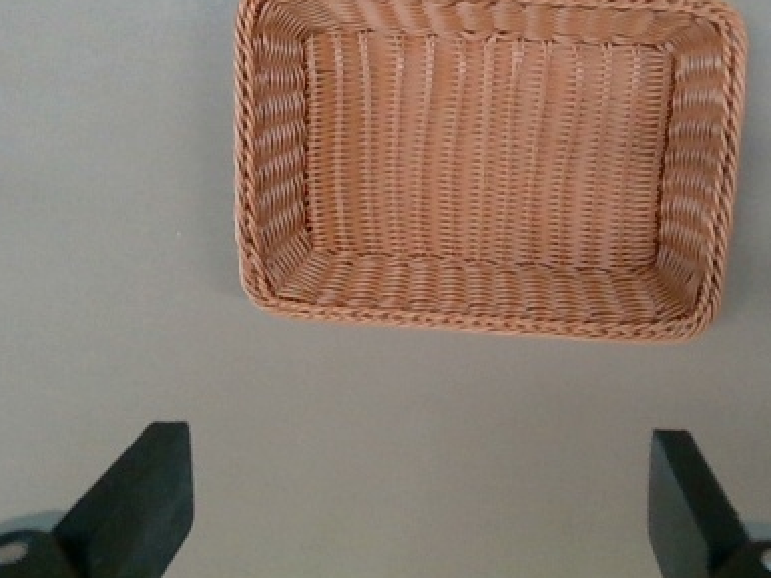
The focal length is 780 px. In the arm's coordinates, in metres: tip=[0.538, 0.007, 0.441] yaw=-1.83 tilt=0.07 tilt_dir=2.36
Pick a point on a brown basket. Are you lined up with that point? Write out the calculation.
Brown basket: at (474, 155)
Going straight down, the gripper lands at: (478, 173)
Gap right in the image ≈ -0.003 m
Gap up in the image ≈ 0.014 m
Image right, in the arm's axes = (cos(yaw), sin(yaw)) = (cos(-1.83), sin(-1.83)) = (-0.256, -0.967)
Image up, in the arm's axes = (-sin(yaw), cos(yaw)) = (0.967, -0.256)
Move = gap right * image right + gap up * image up = -0.003 * (-0.256, -0.967) + 0.014 * (0.967, -0.256) = (0.014, -0.001) m
Goal = tip + move = (0.538, 0.007) + (0.014, -0.001) = (0.552, 0.006) m
Length of the move = sqrt(0.014^2 + (-0.001)^2) = 0.014 m
Lined up (within 0.02 m)? 0.014 < 0.02, so yes
